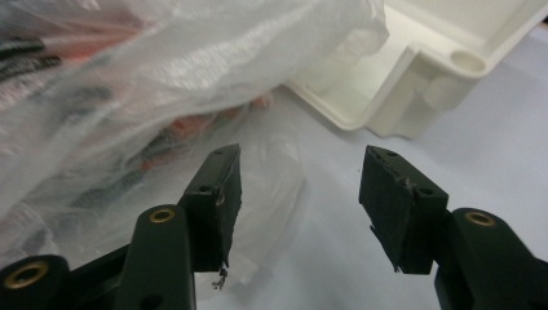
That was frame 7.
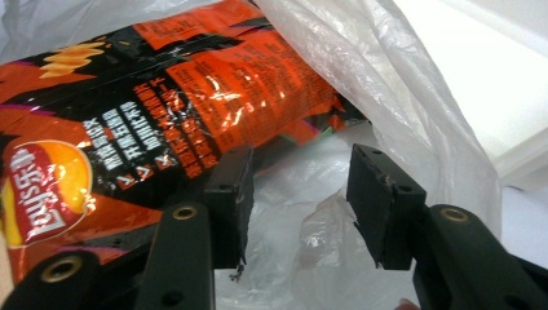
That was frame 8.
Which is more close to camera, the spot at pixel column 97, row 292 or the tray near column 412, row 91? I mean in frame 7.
the spot at pixel column 97, row 292
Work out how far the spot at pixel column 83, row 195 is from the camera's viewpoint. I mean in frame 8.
Approximately 11.5cm.
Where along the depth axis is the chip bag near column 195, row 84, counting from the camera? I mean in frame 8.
About 14.5cm.
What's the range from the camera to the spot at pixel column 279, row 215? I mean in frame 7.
The depth is 17.0cm.
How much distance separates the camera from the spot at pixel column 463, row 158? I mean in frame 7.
Approximately 19.7cm.
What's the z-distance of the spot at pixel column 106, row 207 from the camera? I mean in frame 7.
Around 15.9cm.
